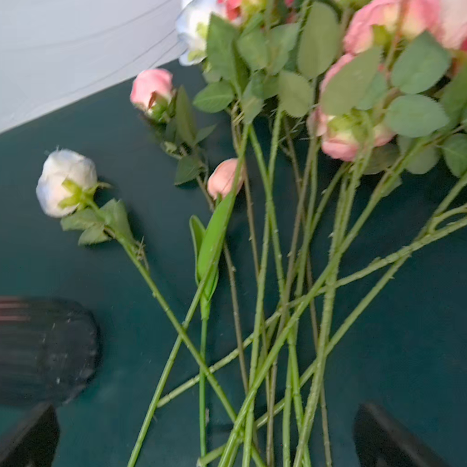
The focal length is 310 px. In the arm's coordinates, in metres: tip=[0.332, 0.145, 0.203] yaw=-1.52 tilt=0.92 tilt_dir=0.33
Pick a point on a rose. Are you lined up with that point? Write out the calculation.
Rose: at (65, 164)
Going straight down, the gripper lands at: (279, 398)
Error right in the image ≈ -0.219 m
Error up in the image ≈ 0.238 m
Image right, in the arm's axes = (cos(yaw), sin(yaw)) = (cos(-1.52), sin(-1.52)) = (0.051, -0.999)
Image up, in the arm's axes = (-sin(yaw), cos(yaw)) = (0.999, 0.051)
Move = error right × image right + error up × image up = -0.219 × (0.051, -0.999) + 0.238 × (0.999, 0.051) = (0.227, 0.231) m
Goal = tip + move = (0.332, 0.145) + (0.227, 0.231) = (0.559, 0.376) m
Distance to move = √(0.227² + 0.231²) = 0.324 m
Lined up (within 0.02 m)? 0.324 ≥ 0.02, so no
